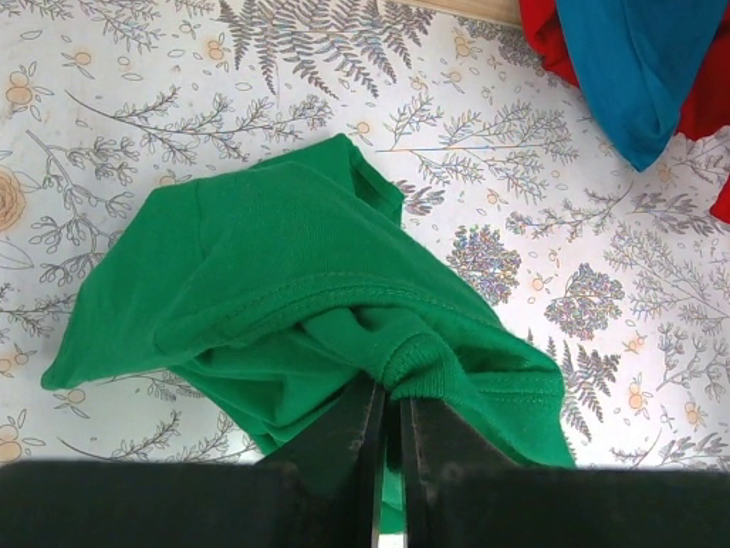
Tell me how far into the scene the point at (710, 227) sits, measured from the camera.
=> 46.5 cm
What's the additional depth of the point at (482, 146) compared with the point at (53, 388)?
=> 11.6 cm
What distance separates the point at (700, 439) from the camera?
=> 42.3 cm
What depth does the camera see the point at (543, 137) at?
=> 43.3 cm
